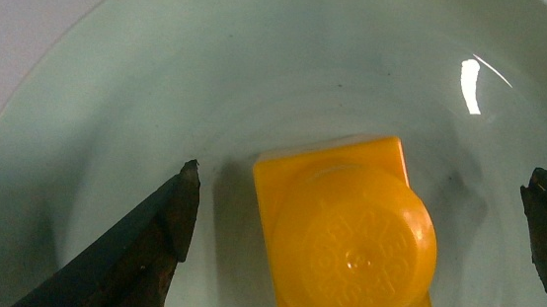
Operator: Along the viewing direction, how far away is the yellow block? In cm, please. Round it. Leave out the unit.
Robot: 7
